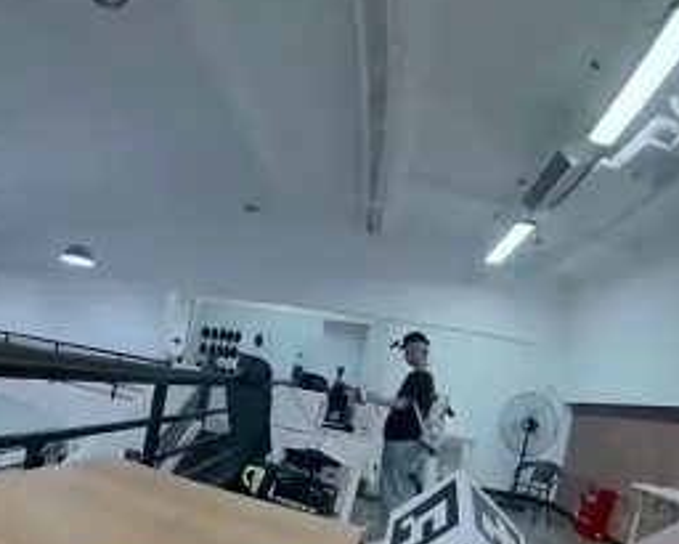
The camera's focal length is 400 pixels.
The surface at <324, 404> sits 258 centimetres from the camera.
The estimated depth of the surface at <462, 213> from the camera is 544 centimetres.
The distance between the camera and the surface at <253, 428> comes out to 200 centimetres.
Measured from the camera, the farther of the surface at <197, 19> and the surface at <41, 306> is the surface at <41, 306>.
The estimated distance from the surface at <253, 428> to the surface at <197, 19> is 304 centimetres.
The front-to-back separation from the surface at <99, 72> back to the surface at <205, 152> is 133 centimetres.
